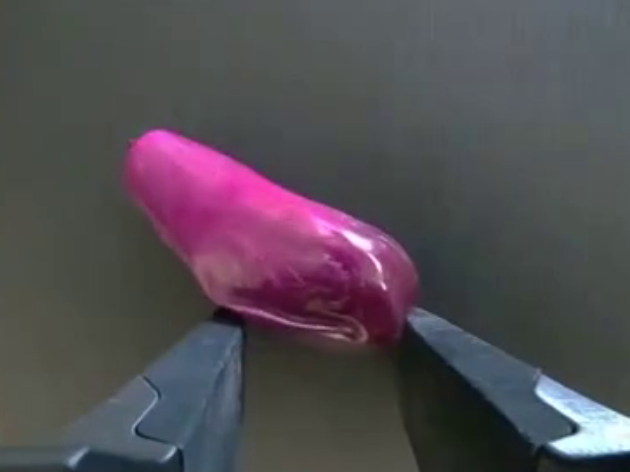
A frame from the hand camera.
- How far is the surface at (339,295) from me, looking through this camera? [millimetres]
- Close to 94 millimetres.
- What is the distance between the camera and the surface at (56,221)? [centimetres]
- Roughly 11.1 centimetres from the viewpoint.
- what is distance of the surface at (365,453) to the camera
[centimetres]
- Somewhere near 10.9 centimetres.
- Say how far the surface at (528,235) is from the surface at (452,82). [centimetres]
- Close to 2.9 centimetres.
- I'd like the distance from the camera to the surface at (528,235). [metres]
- Estimated at 0.098 metres.
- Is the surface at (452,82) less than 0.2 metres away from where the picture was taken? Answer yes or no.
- yes
